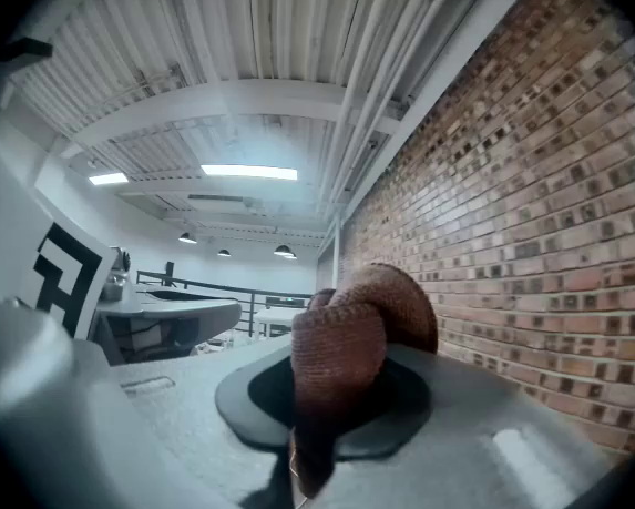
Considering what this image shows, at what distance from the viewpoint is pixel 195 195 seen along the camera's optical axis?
3.161 m

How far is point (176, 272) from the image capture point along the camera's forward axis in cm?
525.6

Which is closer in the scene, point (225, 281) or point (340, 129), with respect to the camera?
point (340, 129)

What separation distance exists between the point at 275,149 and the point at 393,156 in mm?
1668

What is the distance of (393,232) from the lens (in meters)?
1.317

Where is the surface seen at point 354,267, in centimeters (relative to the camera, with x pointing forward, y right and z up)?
(233.4, 51.7, -19.1)

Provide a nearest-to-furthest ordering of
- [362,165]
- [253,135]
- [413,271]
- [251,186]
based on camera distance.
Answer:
[413,271]
[253,135]
[362,165]
[251,186]

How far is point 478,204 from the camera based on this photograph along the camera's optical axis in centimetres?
54.1

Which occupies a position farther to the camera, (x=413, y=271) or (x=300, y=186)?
(x=300, y=186)

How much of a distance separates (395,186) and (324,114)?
35.85 inches

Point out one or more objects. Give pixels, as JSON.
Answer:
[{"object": "brown cloth", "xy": [360, 318]}]

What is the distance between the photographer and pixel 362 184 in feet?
7.121

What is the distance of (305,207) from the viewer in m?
3.701

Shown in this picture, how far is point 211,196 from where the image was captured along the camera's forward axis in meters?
3.188

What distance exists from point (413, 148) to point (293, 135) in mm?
1547

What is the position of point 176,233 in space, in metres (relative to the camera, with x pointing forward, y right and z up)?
(5.341, -5.322, 0.758)

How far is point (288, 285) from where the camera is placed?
5.845 m

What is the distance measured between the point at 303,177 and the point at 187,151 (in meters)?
2.010
